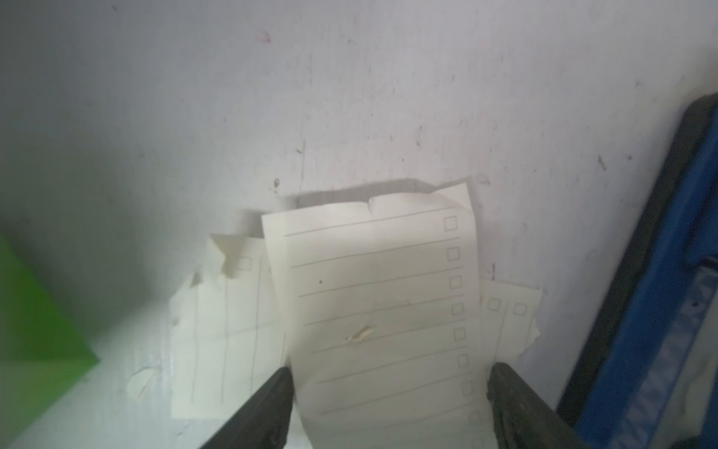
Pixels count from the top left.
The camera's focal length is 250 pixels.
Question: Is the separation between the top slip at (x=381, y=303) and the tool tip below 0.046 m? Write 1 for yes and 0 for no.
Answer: 1

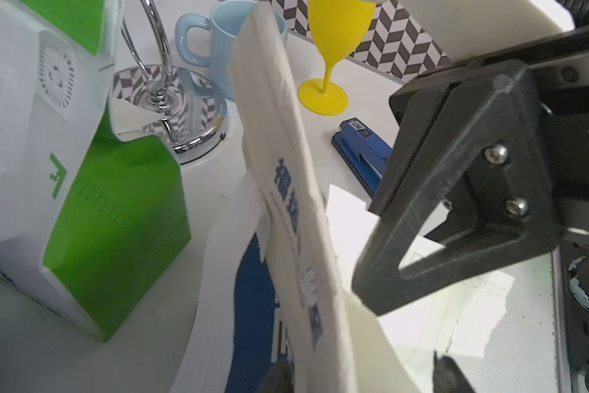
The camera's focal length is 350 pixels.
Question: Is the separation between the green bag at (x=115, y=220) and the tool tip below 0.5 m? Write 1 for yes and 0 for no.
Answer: 1

